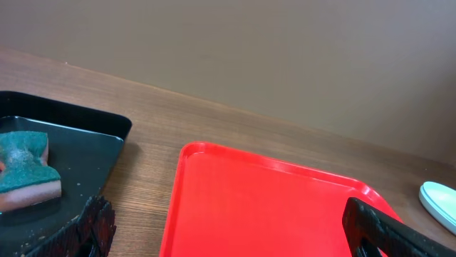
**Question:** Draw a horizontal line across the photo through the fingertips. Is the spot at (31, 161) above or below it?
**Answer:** In the photo, the spot at (31, 161) is above the fingertips.

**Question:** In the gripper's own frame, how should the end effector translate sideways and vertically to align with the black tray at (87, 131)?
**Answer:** In the gripper's own frame, pointing the fingers straight at the black tray at (87, 131) calls for a shift of 21.8 cm left and 8.8 cm down.

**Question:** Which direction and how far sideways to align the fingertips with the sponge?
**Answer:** 19.4 cm left to line up with the sponge.

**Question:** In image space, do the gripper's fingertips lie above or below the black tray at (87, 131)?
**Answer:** In the photo, the gripper's fingertips are below the black tray at (87, 131).

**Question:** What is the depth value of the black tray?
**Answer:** Its depth is about 35.7 cm.

